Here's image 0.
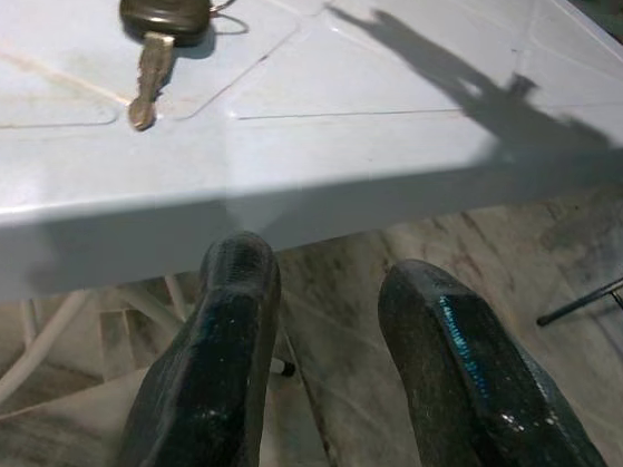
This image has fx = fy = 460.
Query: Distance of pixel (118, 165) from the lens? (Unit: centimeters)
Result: 14.3 cm
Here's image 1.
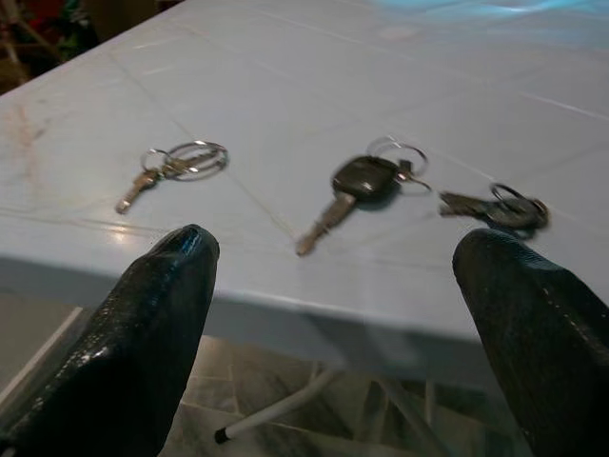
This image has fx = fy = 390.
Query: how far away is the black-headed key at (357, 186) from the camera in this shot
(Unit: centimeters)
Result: 21.2 cm
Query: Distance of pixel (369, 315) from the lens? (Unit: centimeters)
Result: 15.8 cm
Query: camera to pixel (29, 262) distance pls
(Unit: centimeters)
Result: 20.3 cm
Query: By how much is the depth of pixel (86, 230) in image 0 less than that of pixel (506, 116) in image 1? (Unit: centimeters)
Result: 14.1 cm
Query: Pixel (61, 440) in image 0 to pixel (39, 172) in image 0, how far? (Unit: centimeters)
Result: 75.1 cm
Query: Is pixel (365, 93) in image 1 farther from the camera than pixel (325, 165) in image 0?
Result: Yes
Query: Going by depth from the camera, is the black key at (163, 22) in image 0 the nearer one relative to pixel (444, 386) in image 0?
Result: No
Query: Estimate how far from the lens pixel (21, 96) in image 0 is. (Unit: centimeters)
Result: 15.0 cm
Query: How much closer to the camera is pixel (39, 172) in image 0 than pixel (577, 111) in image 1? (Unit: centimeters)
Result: 14.0 cm
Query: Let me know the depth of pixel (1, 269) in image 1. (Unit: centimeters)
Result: 21.2 cm
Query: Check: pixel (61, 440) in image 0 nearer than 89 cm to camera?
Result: Yes
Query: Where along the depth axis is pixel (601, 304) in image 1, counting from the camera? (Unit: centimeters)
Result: 6.6 cm
